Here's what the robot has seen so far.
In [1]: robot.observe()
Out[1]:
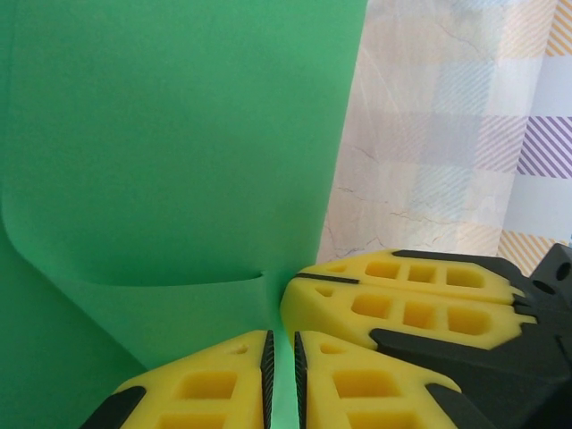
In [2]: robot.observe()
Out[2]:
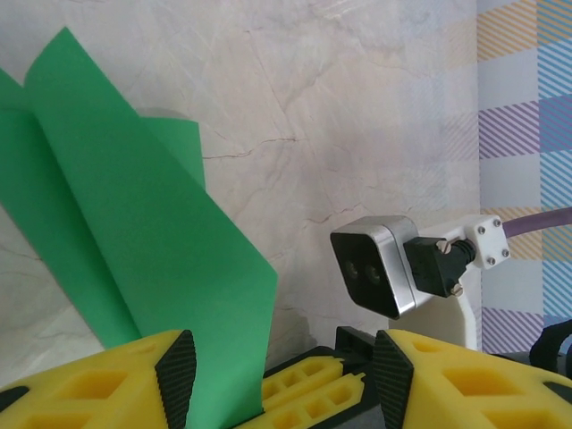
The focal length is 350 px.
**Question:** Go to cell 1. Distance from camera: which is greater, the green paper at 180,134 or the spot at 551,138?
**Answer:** That would be the spot at 551,138.

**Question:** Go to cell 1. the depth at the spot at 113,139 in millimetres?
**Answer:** Close to 67 mm.

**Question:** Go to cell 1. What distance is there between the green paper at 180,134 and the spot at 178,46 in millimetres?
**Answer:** Just about 18 mm.

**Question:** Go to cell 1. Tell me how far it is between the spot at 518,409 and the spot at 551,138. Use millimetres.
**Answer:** Just about 555 mm.

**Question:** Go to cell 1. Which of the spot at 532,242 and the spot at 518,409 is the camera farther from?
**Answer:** The spot at 532,242 is further.

